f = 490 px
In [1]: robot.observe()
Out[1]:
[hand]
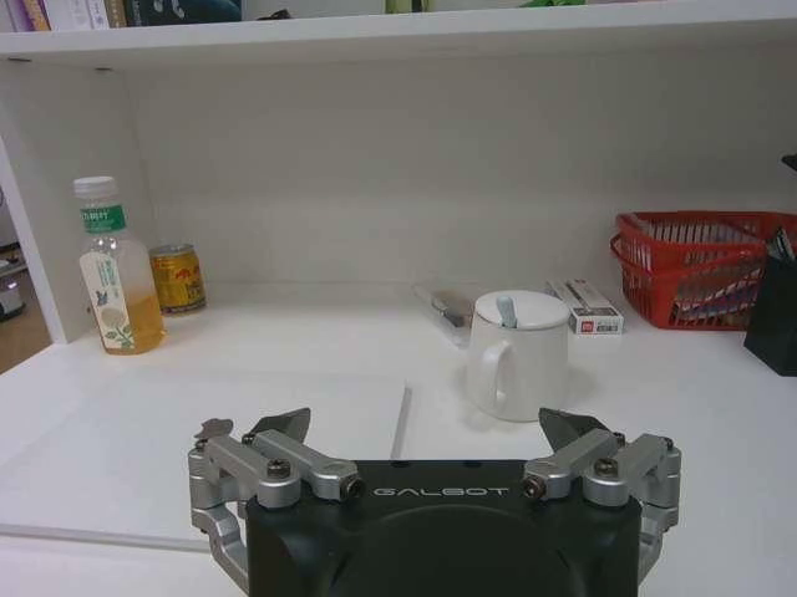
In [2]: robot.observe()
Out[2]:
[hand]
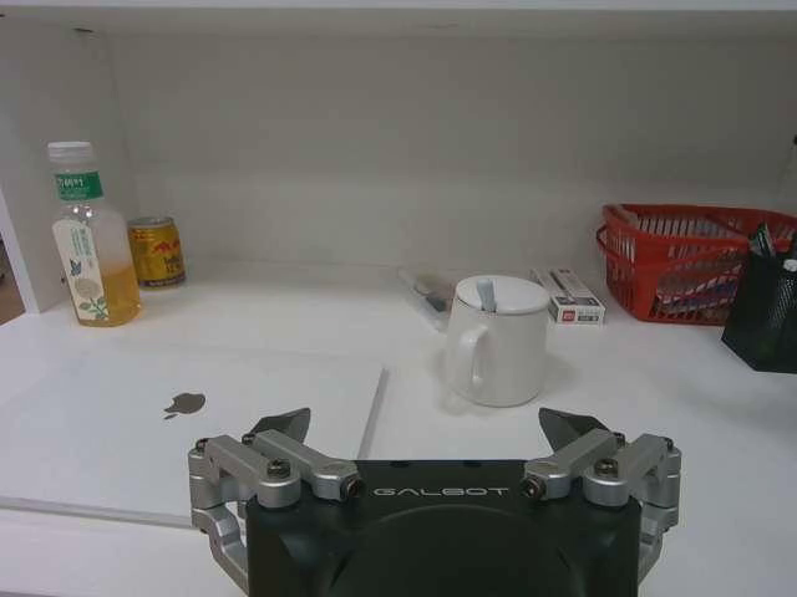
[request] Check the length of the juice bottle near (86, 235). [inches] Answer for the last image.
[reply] Roughly 8.0 in
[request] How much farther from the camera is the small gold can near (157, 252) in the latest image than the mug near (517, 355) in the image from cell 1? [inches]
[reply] 9.3 in
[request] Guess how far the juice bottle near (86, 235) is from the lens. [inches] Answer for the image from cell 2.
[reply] Roughly 20.6 in
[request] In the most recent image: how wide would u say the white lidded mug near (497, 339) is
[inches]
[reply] Roughly 3.5 in
